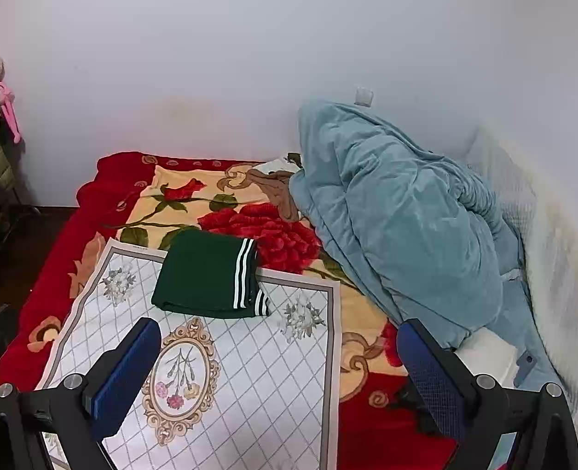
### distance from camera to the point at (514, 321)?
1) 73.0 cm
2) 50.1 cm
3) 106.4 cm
1)

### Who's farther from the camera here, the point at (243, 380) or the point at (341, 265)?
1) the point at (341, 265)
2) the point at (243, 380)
1)

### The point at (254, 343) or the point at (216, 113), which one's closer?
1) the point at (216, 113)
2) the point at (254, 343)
2)

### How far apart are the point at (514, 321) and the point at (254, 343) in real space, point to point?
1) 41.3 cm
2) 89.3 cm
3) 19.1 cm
2)

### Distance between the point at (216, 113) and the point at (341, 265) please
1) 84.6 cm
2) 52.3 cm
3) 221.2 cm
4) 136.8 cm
1)

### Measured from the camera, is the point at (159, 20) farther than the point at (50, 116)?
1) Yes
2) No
2)

